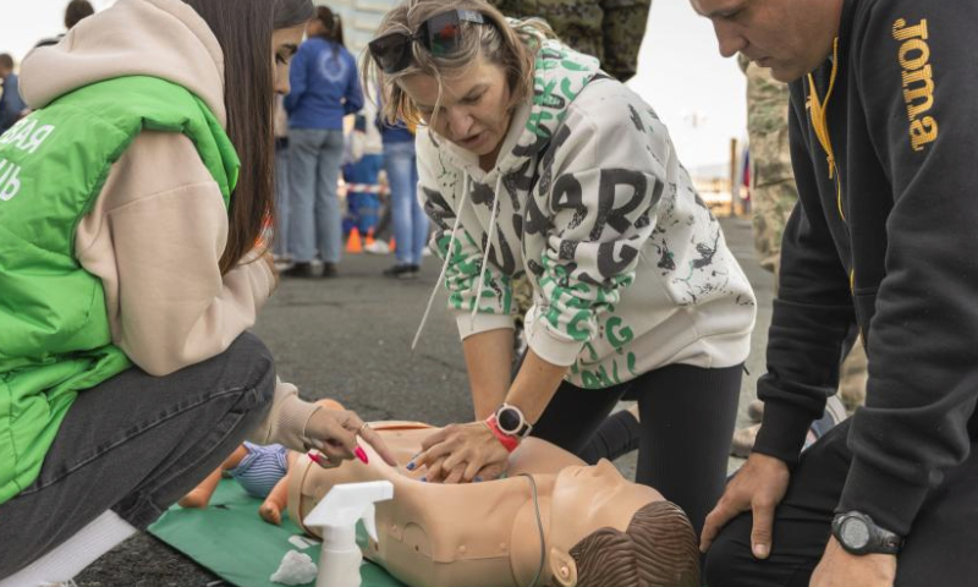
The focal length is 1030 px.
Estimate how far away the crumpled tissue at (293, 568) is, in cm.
184.7
